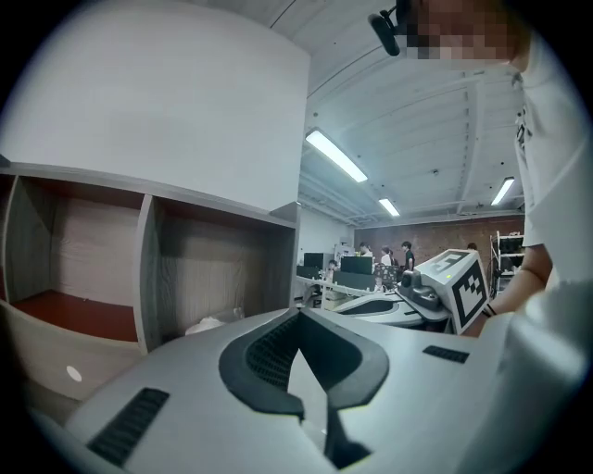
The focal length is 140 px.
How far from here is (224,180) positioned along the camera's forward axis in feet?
1.045

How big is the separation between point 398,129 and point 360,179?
0.902 m

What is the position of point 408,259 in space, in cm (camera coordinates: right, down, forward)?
(267.7, 54.2, 282.1)

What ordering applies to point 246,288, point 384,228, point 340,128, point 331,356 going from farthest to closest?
1. point 384,228
2. point 340,128
3. point 246,288
4. point 331,356

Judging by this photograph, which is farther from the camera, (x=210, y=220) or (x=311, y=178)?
(x=311, y=178)

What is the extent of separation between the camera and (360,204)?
3850 mm

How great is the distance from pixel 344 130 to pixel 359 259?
194.2cm

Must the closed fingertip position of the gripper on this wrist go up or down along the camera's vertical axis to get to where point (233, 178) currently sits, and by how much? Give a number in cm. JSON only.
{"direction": "up", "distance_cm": 20.9}

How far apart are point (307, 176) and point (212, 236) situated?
2.572 metres

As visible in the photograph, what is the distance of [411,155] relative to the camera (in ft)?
5.543

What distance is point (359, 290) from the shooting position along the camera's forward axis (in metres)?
1.982

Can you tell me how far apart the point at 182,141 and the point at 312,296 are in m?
3.512

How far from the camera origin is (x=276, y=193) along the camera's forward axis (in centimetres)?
41.7

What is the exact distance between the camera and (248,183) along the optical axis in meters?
0.360

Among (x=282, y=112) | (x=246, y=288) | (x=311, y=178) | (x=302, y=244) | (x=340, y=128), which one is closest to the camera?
(x=246, y=288)

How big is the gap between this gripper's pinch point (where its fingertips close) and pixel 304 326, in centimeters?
2.2

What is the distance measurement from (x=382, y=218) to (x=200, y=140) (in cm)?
512.3

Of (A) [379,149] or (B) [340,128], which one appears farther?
(A) [379,149]

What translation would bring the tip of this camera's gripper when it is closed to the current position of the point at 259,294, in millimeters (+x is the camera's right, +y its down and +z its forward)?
(-109, 105, 251)

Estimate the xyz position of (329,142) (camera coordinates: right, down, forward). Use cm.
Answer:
(35.7, -104.4, 133.7)

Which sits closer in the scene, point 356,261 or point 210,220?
point 210,220

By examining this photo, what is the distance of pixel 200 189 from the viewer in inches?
11.06

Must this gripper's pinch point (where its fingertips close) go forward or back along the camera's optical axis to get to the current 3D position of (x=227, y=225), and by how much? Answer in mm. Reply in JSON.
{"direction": "forward", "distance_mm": 194}

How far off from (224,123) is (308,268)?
297.5 centimetres

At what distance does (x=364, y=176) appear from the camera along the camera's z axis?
73.81 inches

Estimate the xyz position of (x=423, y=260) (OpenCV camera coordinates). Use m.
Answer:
(3.752, 0.693, 3.260)

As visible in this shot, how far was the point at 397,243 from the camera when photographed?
3.946m
